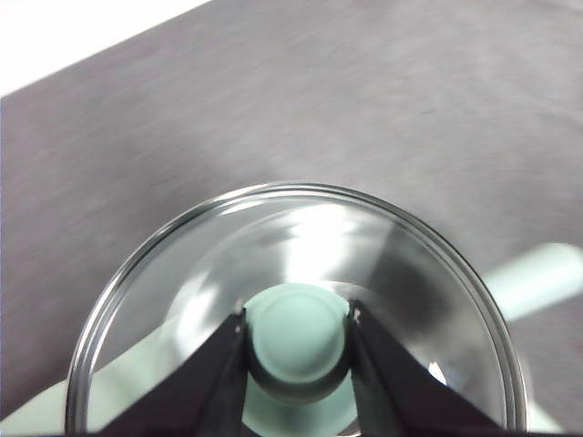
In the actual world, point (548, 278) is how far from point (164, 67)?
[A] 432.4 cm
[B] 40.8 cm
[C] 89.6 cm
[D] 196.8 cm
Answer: B
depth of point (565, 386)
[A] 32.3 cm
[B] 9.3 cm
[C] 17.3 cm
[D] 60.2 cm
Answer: A
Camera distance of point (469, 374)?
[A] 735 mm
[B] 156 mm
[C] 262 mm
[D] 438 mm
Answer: B
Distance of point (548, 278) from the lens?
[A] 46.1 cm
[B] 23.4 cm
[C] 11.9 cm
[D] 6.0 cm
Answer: B
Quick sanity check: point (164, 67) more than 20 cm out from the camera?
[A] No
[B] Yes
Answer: B
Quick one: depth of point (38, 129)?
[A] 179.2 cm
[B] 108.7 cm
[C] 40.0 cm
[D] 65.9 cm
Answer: C
